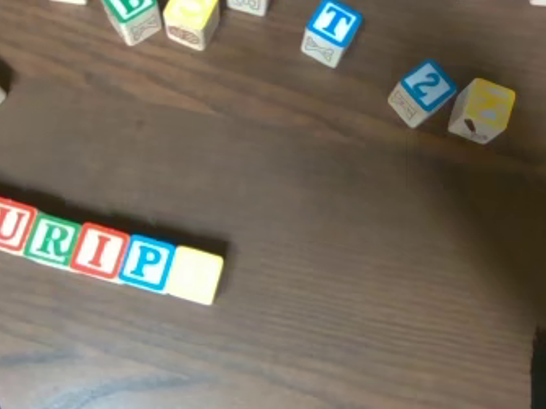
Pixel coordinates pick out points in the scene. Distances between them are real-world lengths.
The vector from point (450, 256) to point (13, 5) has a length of 0.362 m.
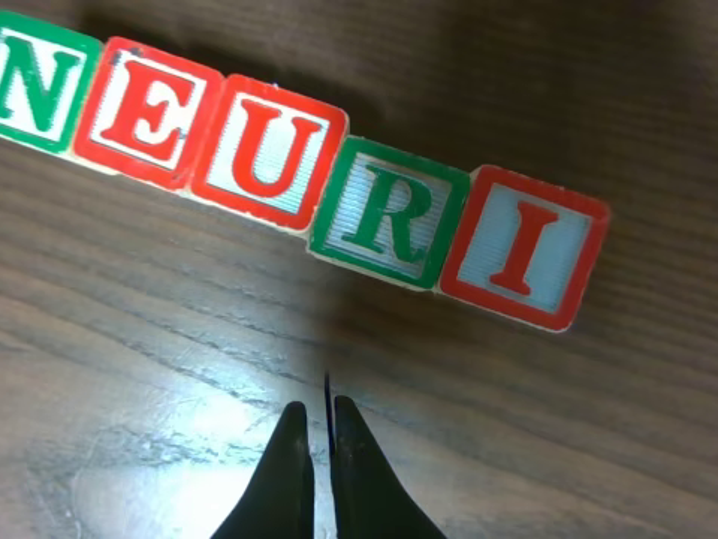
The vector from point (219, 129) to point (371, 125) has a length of 0.047 m.
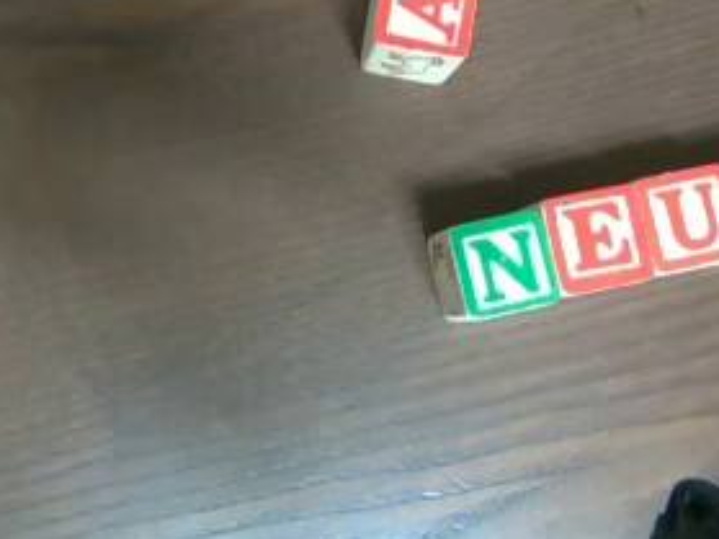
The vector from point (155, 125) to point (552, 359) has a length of 0.155 m.
